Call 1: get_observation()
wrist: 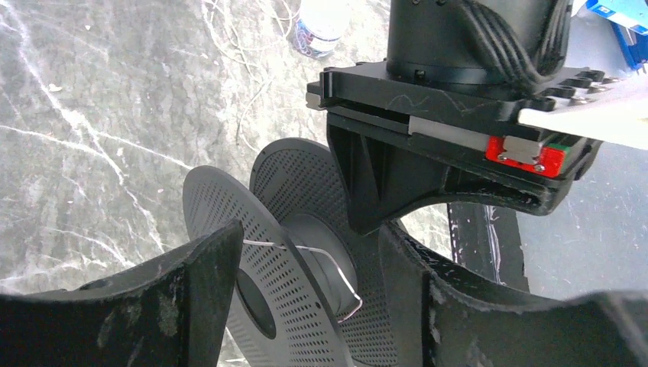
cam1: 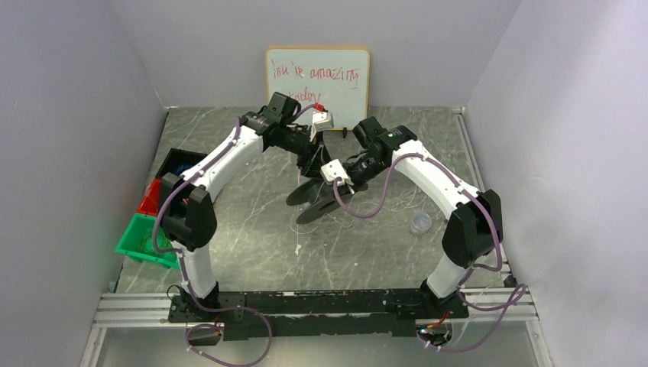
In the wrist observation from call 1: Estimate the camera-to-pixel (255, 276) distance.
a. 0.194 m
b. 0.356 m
a. 0.194 m
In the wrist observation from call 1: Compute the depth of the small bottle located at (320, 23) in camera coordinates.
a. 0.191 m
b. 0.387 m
b. 0.387 m
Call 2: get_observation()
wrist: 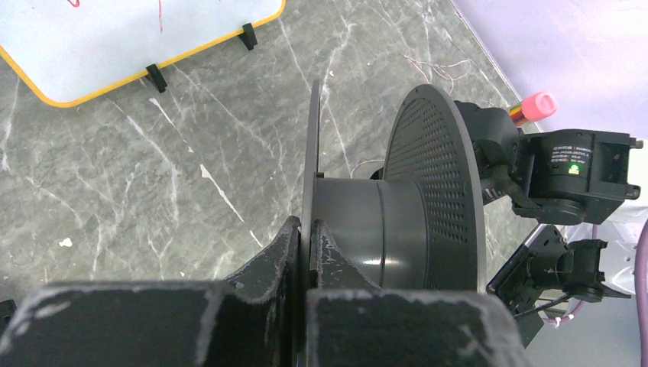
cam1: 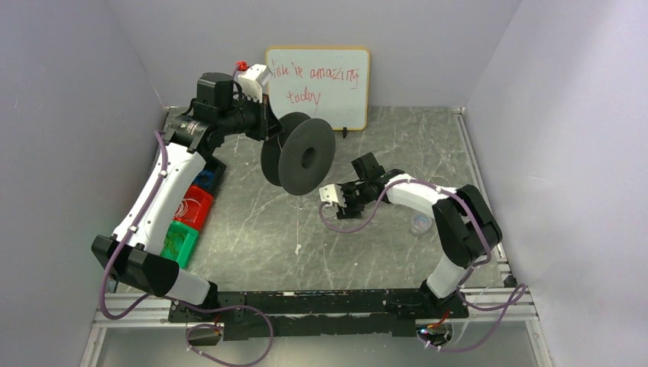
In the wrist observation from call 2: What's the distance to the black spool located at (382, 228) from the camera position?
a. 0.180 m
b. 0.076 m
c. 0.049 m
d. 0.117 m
a. 0.180 m
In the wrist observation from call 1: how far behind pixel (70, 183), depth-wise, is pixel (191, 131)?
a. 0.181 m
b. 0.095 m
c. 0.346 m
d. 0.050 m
d. 0.050 m
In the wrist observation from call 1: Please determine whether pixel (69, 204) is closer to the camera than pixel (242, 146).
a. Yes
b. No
a. Yes
